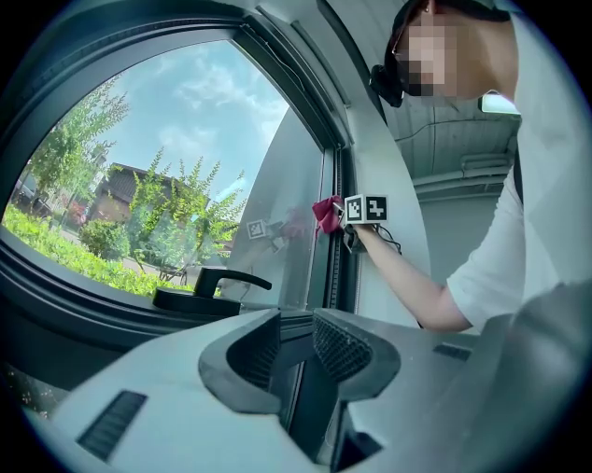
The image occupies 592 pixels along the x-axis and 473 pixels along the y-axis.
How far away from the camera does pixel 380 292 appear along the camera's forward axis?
14.69 inches

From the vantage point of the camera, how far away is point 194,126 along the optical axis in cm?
20.3

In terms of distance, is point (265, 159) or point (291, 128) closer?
point (265, 159)

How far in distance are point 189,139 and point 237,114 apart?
0.158 m

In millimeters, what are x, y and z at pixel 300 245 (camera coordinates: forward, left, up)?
(467, -14, -31)

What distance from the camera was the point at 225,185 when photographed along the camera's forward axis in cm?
26.3

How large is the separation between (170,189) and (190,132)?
125 millimetres

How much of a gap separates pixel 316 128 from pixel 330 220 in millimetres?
452

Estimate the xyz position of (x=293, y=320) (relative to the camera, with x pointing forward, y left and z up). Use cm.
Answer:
(25.8, 0.5, -16.9)

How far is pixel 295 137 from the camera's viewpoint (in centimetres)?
48.9

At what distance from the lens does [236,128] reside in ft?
0.908

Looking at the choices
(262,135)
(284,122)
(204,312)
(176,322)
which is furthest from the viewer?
(284,122)

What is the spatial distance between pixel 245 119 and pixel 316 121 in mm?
364

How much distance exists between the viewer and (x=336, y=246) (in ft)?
1.444

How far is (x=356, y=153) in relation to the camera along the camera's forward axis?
0.633 meters

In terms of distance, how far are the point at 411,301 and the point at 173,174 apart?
0.505m

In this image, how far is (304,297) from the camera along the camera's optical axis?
420mm

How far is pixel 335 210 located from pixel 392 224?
207 mm

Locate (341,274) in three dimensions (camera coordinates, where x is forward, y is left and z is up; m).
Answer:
(0.416, -0.140, -0.118)

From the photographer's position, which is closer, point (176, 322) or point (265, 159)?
point (176, 322)

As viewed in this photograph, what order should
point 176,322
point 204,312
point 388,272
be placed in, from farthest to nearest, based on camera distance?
point 388,272, point 204,312, point 176,322

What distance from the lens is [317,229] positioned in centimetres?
49.3
